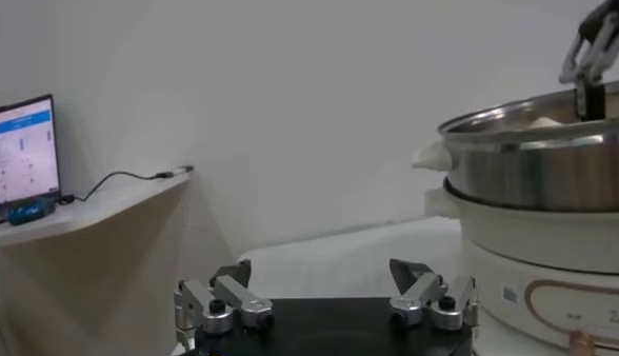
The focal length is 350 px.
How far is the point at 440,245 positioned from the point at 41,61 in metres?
0.949

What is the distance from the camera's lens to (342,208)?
2.543 ft

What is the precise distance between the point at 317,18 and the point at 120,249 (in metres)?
0.727

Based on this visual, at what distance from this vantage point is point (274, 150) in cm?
76.4

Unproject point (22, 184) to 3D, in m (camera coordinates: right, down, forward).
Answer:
(-0.662, 0.016, 0.776)

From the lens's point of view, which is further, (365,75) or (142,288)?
(142,288)

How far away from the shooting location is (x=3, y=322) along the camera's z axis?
3.193 feet

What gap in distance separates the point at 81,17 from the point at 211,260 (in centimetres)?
62.0

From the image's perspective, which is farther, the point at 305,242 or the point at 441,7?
the point at 305,242

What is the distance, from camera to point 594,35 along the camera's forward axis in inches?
12.11

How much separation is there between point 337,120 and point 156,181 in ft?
1.296

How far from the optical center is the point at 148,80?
764 mm

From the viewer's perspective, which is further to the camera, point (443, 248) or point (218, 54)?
point (218, 54)

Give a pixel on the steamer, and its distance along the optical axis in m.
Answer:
(542, 215), 0.296 m

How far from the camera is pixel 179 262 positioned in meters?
0.857

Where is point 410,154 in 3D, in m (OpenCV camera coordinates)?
(0.209, -0.049, 0.731)

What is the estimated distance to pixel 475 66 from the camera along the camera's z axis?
679mm

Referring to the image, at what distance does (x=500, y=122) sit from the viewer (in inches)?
19.39
